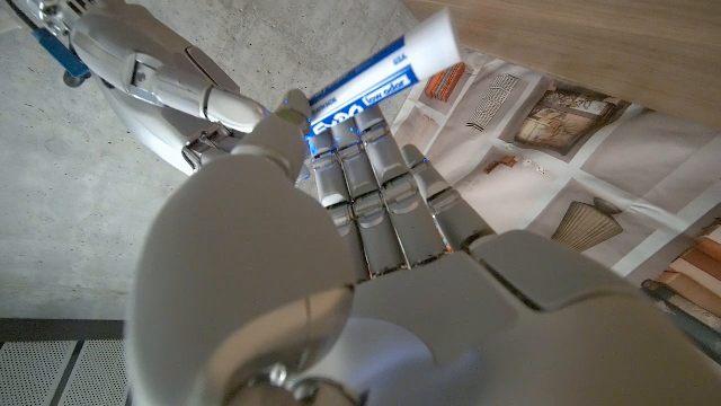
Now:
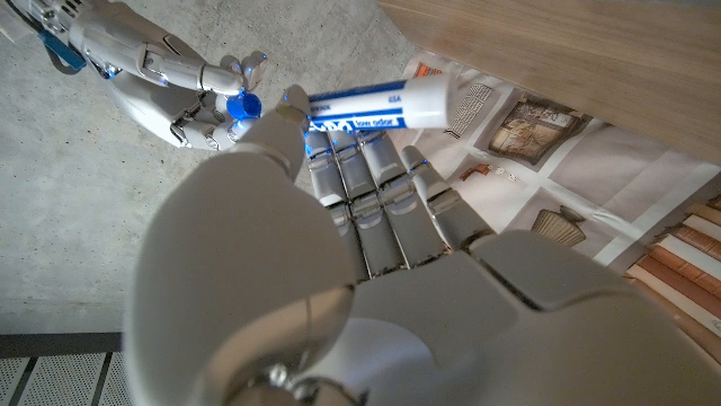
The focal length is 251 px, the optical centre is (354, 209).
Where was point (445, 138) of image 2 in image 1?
[468, 130]
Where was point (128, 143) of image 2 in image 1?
hidden
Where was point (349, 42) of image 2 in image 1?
[369, 37]
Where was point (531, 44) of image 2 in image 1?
[562, 28]
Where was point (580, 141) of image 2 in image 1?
[616, 129]
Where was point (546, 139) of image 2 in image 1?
[578, 128]
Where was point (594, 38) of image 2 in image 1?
[633, 17]
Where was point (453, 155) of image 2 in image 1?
[477, 147]
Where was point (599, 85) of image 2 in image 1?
[639, 67]
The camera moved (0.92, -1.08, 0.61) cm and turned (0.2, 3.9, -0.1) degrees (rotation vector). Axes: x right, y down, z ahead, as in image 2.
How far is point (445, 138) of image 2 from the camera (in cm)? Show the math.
Match in image 1: (468, 130)
Lens distortion: small
Without the rotation = (468, 130) rotated by (-0.2, -3.9, 0.1) degrees = (448, 133)
Parallax in y = 133 - 138 = -5 px, too small to triangulate
Estimated depth ≈ 68.3 cm
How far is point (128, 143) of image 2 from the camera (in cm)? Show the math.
Match in image 1: hidden, so can't triangulate
Estimated depth ≈ 68.7 cm
